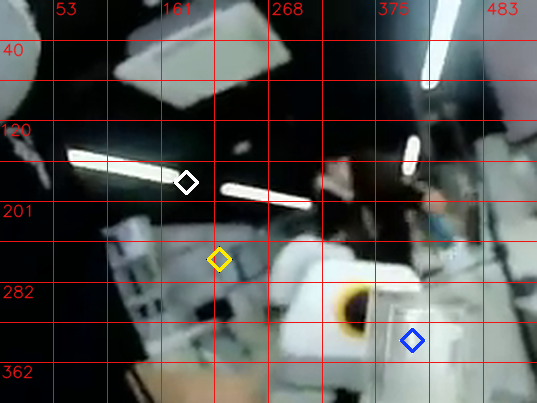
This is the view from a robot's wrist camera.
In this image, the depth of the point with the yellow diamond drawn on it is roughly 5.25 m.
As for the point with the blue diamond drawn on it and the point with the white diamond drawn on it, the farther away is the point with the white diamond drawn on it.
